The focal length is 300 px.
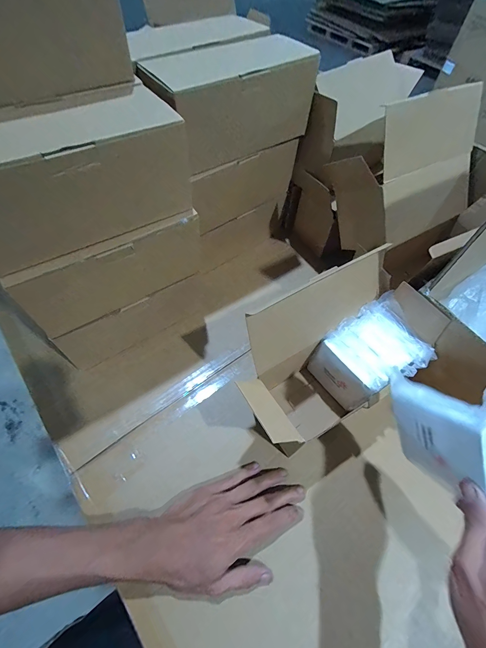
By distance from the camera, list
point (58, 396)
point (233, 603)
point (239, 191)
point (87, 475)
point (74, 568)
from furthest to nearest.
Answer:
1. point (239, 191)
2. point (58, 396)
3. point (87, 475)
4. point (233, 603)
5. point (74, 568)

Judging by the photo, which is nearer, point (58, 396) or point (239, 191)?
point (58, 396)

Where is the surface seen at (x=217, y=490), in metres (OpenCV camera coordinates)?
(-0.030, 0.196, 0.347)

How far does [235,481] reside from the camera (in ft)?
1.181

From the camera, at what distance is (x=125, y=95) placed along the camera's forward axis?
30.2 centimetres

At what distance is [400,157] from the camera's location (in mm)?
412

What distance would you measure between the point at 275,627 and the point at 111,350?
383 mm

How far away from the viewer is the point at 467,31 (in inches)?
73.70

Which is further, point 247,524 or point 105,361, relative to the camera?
point 105,361

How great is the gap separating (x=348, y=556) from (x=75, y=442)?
0.361m

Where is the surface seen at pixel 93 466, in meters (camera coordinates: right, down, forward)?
(-0.188, 0.180, 0.372)

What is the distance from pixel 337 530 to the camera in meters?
0.361

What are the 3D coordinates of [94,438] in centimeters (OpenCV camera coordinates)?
(-19.4, 15.1, 38.9)

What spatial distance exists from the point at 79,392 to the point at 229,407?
213 mm

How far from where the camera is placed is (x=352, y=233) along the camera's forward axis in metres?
0.486

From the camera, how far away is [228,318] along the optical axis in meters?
0.505

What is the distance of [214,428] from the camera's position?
0.410m

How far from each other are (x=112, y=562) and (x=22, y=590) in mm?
79

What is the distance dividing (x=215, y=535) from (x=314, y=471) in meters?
0.145

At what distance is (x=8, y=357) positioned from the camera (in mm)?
1197

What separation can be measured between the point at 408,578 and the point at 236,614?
193 millimetres

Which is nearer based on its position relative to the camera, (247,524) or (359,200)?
(247,524)

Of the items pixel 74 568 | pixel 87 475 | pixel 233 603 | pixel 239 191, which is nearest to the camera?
pixel 74 568
